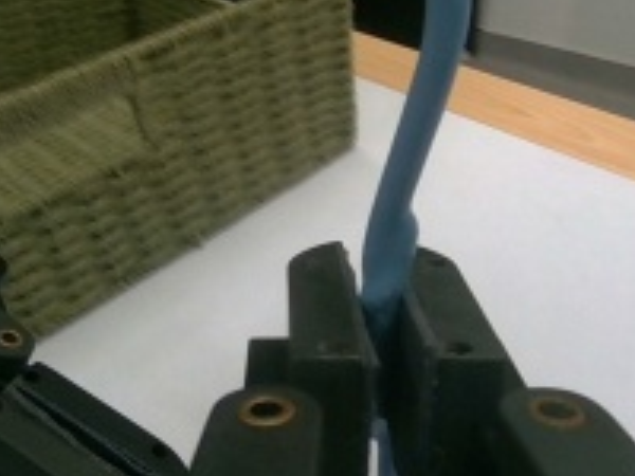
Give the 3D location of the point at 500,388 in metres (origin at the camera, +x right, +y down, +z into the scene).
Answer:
(0.020, 0.017, 0.077)

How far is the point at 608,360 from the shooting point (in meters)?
0.314

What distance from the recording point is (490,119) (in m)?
0.530

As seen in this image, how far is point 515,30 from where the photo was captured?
1977 mm

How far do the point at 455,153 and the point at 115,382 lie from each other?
259mm

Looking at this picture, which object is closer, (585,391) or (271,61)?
(585,391)

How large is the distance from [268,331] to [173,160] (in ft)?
0.346

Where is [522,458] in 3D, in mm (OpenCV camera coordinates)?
(19, 21, 65)

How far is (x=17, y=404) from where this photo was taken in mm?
127

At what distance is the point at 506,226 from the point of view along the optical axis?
1.293ft

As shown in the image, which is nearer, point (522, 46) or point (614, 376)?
point (614, 376)

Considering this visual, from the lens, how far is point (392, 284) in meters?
0.092

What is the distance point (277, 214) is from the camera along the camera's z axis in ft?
1.367

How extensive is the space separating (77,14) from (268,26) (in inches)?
10.31

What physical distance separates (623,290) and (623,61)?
5.493ft

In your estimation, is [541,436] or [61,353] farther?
[61,353]

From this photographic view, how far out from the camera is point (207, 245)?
1.304 ft
